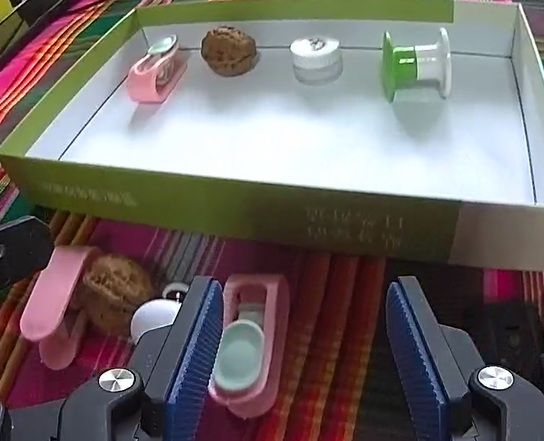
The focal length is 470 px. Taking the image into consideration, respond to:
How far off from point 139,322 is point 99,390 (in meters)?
0.071

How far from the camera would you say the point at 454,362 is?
8.3 centimetres

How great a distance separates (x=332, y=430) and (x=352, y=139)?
131 millimetres

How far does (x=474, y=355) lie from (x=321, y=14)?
0.218m

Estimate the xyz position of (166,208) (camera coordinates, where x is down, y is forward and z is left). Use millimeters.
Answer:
(-4, 182, 41)

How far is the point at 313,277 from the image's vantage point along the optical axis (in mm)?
171

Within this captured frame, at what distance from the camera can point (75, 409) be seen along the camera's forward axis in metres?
0.073

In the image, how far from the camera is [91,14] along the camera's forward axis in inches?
15.13

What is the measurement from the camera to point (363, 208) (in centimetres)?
14.8

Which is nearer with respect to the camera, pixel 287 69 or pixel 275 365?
pixel 275 365

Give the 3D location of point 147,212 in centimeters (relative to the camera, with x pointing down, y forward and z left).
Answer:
(-0.3, 18.9, 5.1)

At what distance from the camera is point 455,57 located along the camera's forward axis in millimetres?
238

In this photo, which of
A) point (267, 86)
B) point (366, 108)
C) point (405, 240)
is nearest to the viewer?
point (405, 240)

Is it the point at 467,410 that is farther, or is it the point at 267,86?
the point at 267,86

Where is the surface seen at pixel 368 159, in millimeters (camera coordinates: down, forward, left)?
(-26, 202, -42)

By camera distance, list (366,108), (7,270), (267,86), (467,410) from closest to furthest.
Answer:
1. (467,410)
2. (7,270)
3. (366,108)
4. (267,86)

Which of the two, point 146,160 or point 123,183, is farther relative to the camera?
point 146,160

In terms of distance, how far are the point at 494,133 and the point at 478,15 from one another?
0.074 m

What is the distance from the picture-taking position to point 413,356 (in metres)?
0.093

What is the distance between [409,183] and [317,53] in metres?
0.088

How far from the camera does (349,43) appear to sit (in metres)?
0.256

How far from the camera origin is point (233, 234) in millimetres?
183

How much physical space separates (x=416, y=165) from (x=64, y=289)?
15.1cm
